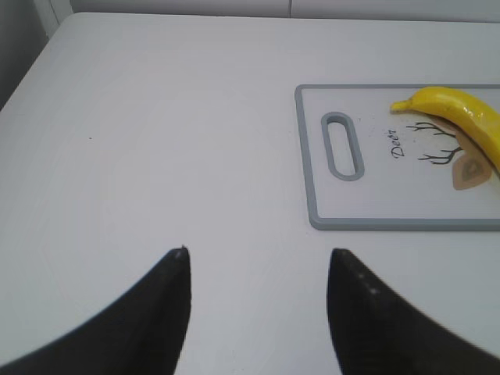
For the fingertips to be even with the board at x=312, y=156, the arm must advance 326 mm.
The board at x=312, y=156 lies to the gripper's right.
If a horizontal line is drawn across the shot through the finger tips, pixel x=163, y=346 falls below it.
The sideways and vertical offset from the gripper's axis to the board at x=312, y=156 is 67 mm right and 62 mm down.
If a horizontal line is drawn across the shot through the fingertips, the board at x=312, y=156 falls above it.
